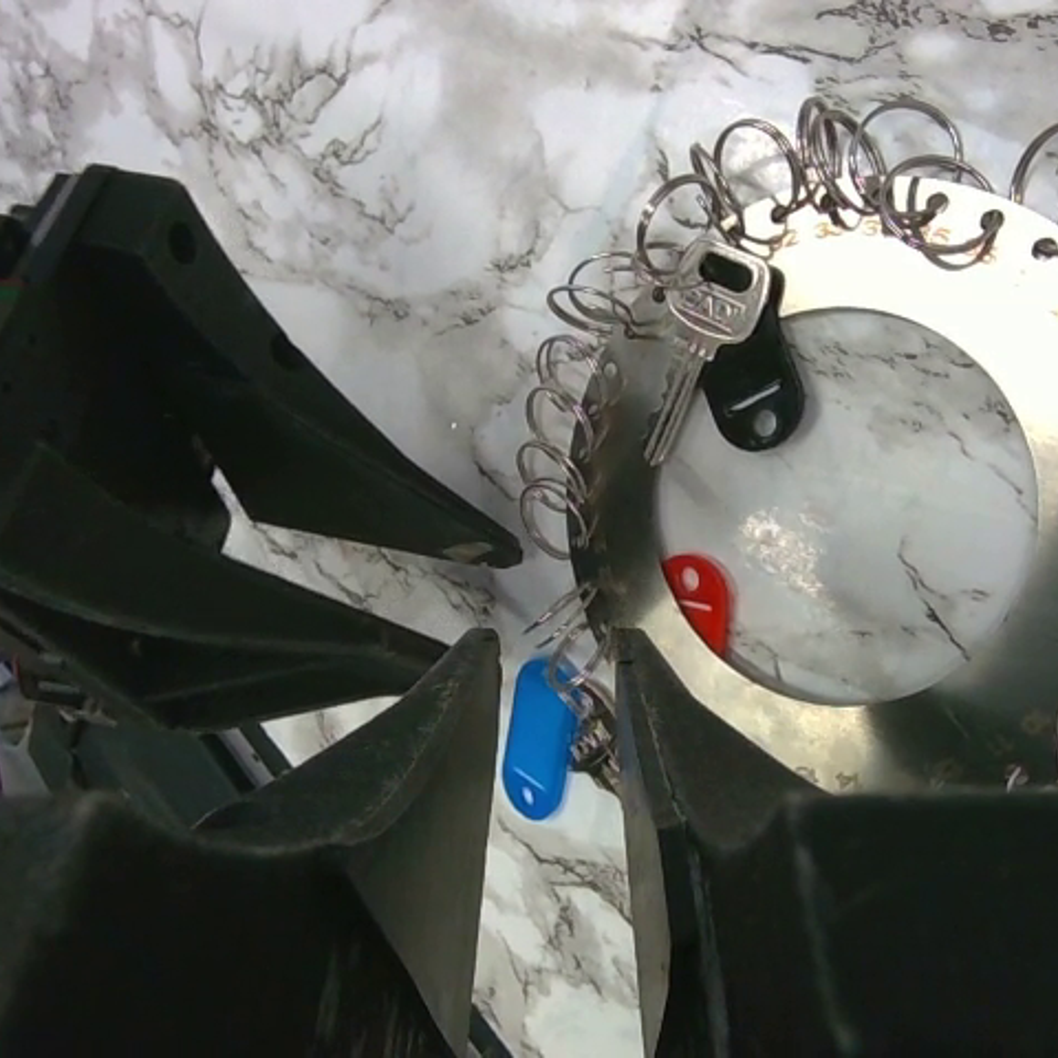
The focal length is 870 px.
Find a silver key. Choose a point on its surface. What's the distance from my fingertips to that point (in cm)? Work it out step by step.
Where the fingertips would meet: at (554, 648), depth ≈ 14.9 cm
Silver key: at (713, 314), depth ≈ 20.2 cm
Ahead = object depth − fingertip depth = 20.2 − 14.9 = 5.3 cm
Right of the fingertips ≈ 3.5 cm
Down from the fingertips ≈ -7.1 cm
Straight-line distance = √(ahead² + right² + down²) = √(5.3² + 3.5² + (-7.1)²) = 9.5 cm
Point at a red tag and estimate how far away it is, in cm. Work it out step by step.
Location: (699, 585)
Edge pixels: (684, 553), (729, 644)
Size in pixels = √((729 − 684)² + (644 − 553)²) = 102 px
Physical size ≈ 2.4 cm
Distance = focal length × physical size / size in pixels = 870 × 2.4 / 102 = 20.5 cm
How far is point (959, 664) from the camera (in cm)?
17.8
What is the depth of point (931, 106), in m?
0.172
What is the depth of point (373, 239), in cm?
27.5
